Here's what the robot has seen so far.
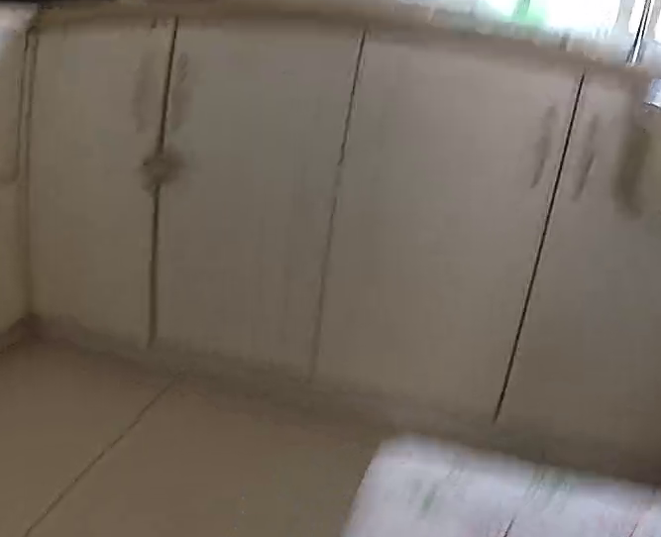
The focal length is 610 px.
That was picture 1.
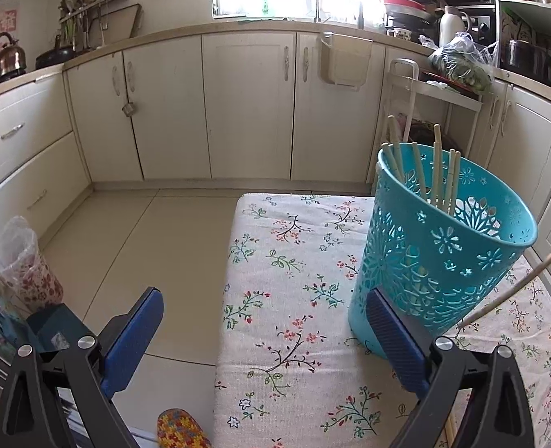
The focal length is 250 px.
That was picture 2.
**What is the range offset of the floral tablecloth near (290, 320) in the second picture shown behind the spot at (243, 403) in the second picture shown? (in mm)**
Approximately 69 mm

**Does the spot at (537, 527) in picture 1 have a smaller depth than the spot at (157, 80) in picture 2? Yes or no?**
Yes

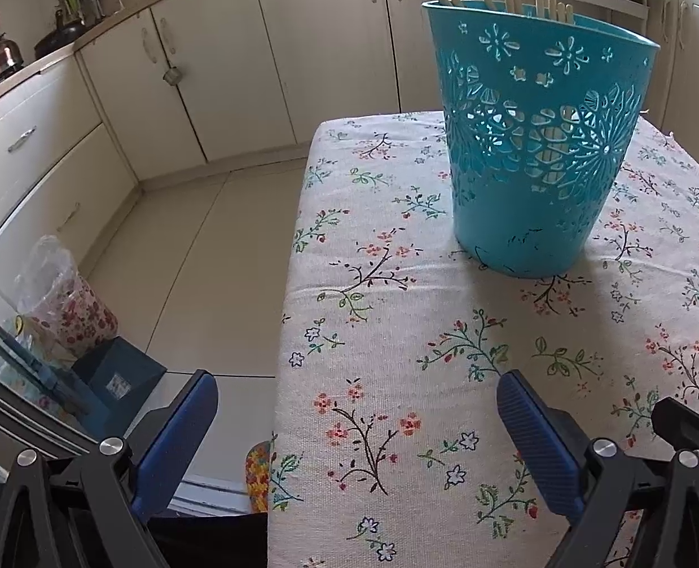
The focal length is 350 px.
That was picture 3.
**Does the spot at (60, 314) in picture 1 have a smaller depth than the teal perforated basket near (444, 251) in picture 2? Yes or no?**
No

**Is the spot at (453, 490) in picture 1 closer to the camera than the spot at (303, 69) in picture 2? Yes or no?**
Yes

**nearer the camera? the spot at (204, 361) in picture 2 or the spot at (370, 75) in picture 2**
The spot at (204, 361) in picture 2

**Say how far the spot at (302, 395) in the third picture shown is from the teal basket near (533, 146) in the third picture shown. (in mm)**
Approximately 179 mm

